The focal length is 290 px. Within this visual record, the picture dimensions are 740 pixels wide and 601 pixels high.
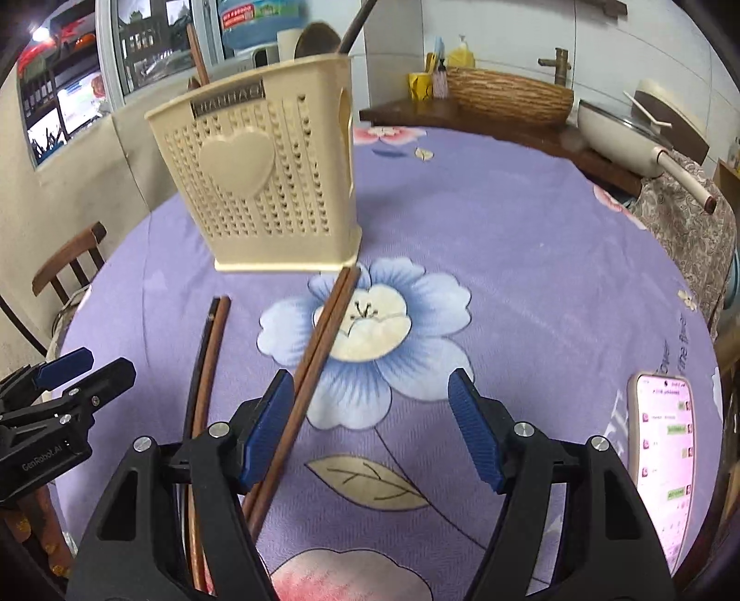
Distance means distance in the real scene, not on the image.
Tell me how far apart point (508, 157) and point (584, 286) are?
0.288 meters

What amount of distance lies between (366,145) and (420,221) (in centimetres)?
24.3

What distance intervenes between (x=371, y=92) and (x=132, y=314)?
868 mm

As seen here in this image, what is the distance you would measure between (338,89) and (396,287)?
137 millimetres

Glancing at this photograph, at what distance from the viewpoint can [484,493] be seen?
10.6 cm

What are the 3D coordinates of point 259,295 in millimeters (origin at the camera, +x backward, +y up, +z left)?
(-208, 2, 85)

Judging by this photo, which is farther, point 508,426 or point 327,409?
point 327,409

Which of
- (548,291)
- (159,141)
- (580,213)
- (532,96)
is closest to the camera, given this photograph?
(159,141)

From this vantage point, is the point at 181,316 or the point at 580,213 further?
the point at 580,213

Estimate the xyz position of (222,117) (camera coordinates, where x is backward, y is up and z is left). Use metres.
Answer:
(-0.127, 0.107, 0.087)

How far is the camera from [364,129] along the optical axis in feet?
1.584

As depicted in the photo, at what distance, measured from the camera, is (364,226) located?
0.258 metres

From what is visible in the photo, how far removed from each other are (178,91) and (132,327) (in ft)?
3.039

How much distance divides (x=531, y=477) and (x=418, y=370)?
0.106m

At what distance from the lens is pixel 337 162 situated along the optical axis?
157mm

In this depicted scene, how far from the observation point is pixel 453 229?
24.5 centimetres

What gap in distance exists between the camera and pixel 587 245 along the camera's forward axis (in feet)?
0.712

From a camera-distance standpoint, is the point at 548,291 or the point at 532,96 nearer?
the point at 548,291

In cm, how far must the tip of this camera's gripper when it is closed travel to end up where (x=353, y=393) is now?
2.9

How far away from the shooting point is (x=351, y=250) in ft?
0.721

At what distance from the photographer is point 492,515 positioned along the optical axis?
9.7 centimetres

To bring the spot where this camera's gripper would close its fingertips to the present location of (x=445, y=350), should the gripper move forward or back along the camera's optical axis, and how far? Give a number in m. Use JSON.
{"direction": "forward", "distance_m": 0.035}

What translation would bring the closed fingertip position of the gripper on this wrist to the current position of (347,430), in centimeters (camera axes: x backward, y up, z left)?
(-0.8, -3.2, 1.3)

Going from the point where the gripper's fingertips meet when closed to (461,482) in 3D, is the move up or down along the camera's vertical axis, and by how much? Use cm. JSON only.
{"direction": "down", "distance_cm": 5.3}

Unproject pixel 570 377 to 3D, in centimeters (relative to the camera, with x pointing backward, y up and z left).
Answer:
(-13.7, -4.9, -12.3)

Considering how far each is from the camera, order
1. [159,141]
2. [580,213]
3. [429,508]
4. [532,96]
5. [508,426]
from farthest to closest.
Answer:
[532,96] > [580,213] > [159,141] > [429,508] > [508,426]

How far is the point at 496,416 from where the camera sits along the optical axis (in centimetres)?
8.1
